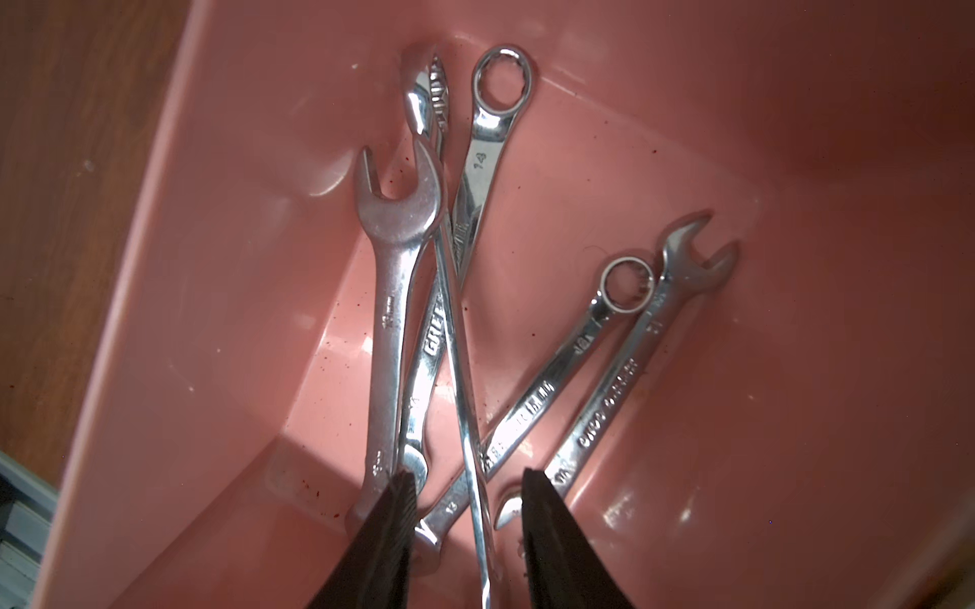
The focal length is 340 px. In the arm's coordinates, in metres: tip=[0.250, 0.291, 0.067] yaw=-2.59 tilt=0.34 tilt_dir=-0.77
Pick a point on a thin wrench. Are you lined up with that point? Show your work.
Thin wrench: pixel (459, 369)
Going straight down, the gripper lands at: (489, 409)
Error right in the picture: about -0.011 m
Error up in the picture: about 0.018 m
Picture right, in the arm's axes = (cos(yaw), sin(yaw)) = (cos(-2.59), sin(-2.59)) = (-0.852, -0.524)
Picture up, in the arm's axes = (-sin(yaw), cos(yaw)) = (0.524, -0.852)
Move = error right * picture right + error up * picture up = -0.011 * (-0.852, -0.524) + 0.018 * (0.524, -0.852) = (0.019, -0.010) m
Target = tip + move = (0.250, 0.291) + (0.019, -0.010) = (0.269, 0.281) m
Distance to move = sqrt(0.019^2 + (-0.010)^2) = 0.021 m
Lined up (within 0.02 m)? 0.021 >= 0.02, so no
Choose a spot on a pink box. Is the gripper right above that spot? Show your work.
Pink box: pixel (184, 316)
Going straight down, the gripper lands at: (489, 409)
Error right in the picture: about -0.072 m
Error up in the picture: about 0.048 m
Picture right, in the arm's axes = (cos(yaw), sin(yaw)) = (cos(-2.59), sin(-2.59)) = (-0.852, -0.524)
Picture up, in the arm's axes = (-sin(yaw), cos(yaw)) = (0.524, -0.852)
Move = error right * picture right + error up * picture up = -0.072 * (-0.852, -0.524) + 0.048 * (0.524, -0.852) = (0.086, -0.003) m
Target = tip + move = (0.250, 0.291) + (0.086, -0.003) = (0.336, 0.288) m
Distance to move = sqrt(0.086^2 + (-0.003)^2) = 0.086 m
Lined up (within 0.02 m)? 0.086 >= 0.02, so no
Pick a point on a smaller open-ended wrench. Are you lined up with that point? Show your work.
Smaller open-ended wrench: pixel (623, 379)
Going straight down, the gripper lands at: (489, 409)
Error right in the picture: about 0.054 m
Error up in the picture: about 0.015 m
Picture right, in the arm's axes = (cos(yaw), sin(yaw)) = (cos(-2.59), sin(-2.59)) = (-0.852, -0.524)
Picture up, in the arm's axes = (-sin(yaw), cos(yaw)) = (0.524, -0.852)
Move = error right * picture right + error up * picture up = 0.054 * (-0.852, -0.524) + 0.015 * (0.524, -0.852) = (-0.038, -0.041) m
Target = tip + move = (0.250, 0.291) + (-0.038, -0.041) = (0.212, 0.250) m
Distance to move = sqrt((-0.038)^2 + (-0.041)^2) = 0.056 m
Lined up (within 0.02 m)? 0.056 >= 0.02, so no
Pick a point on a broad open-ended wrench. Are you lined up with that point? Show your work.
Broad open-ended wrench: pixel (390, 316)
Going straight down, the gripper lands at: (489, 409)
Error right in the picture: about -0.037 m
Error up in the picture: about 0.039 m
Picture right, in the arm's axes = (cos(yaw), sin(yaw)) = (cos(-2.59), sin(-2.59)) = (-0.852, -0.524)
Picture up, in the arm's axes = (-sin(yaw), cos(yaw)) = (0.524, -0.852)
Move = error right * picture right + error up * picture up = -0.037 * (-0.852, -0.524) + 0.039 * (0.524, -0.852) = (0.052, -0.014) m
Target = tip + move = (0.250, 0.291) + (0.052, -0.014) = (0.302, 0.277) m
Distance to move = sqrt(0.052^2 + (-0.014)^2) = 0.054 m
Lined up (within 0.02 m)? 0.054 >= 0.02, so no
